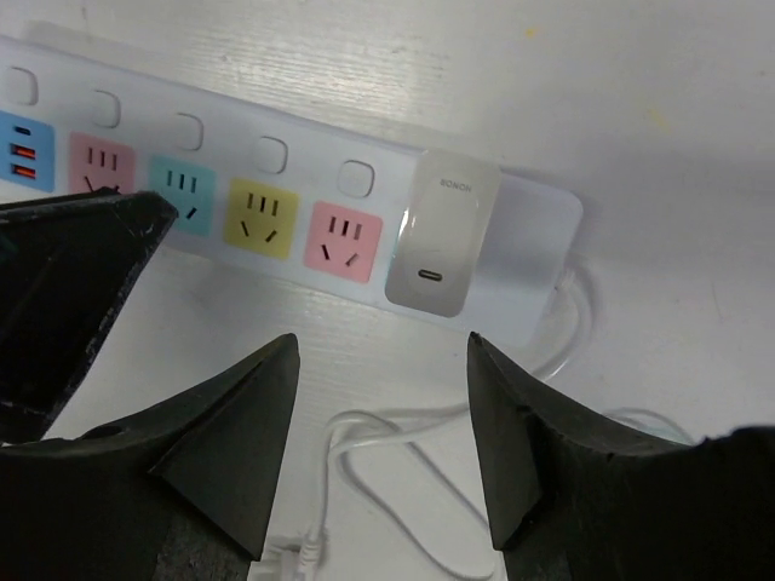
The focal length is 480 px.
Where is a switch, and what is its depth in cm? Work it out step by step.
Position in the image: (455, 187)
Edge pixels: (422, 311), (463, 156)
Size in the image = sqrt((463 - 422)^2 + (311 - 156)^2) = 160 px
Real size ≈ 5.5 cm
Distance from the camera = focal length * real size / size in the image = 480 * 5.5 / 160 = 16.5 cm
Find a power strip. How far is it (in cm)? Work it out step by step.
Position in the image: (259, 180)
Edge pixels: (250, 268), (293, 116)
Size in the image = sqrt((293 - 250)^2 + (268 - 116)^2) = 158 px
Real size ≈ 7.6 cm
Distance from the camera = focal length * real size / size in the image = 480 * 7.6 / 158 = 23.1 cm
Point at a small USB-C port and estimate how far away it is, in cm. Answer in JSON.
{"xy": [429, 275], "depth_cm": 16.8}
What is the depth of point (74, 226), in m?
0.149
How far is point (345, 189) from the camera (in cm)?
21.8
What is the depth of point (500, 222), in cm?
24.3
